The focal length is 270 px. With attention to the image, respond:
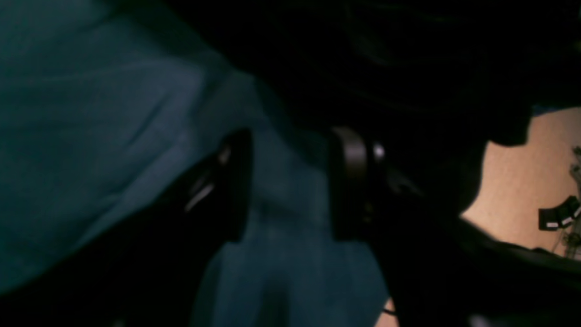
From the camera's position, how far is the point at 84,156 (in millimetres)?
125

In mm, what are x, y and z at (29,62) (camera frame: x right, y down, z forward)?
(-116, -45, 121)

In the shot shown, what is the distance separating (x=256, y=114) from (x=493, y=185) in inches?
57.20

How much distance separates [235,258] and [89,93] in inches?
4.21

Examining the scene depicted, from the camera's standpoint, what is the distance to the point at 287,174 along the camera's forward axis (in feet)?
0.51

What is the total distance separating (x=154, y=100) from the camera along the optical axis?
13.5cm

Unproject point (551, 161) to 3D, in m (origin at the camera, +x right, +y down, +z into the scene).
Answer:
(1.394, -0.012, 1.364)

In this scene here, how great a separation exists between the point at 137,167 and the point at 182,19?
0.259 feet

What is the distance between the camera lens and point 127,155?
0.13 m

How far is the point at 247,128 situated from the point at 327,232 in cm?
7.8

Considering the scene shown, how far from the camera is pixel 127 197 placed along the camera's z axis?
0.13 metres

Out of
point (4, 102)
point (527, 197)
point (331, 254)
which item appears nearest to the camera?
point (4, 102)

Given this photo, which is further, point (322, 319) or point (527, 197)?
point (527, 197)

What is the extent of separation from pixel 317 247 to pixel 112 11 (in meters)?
0.16

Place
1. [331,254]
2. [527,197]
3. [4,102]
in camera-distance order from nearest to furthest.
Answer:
[4,102], [331,254], [527,197]

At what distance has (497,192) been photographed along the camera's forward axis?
1.23 metres

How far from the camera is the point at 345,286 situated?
164 millimetres

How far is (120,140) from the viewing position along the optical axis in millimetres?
130

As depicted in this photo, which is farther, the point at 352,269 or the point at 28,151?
the point at 352,269

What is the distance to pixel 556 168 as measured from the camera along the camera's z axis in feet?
4.50

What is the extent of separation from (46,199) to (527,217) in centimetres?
176.3

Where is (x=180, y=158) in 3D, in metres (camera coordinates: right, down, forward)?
(-0.056, -0.002, 0.137)
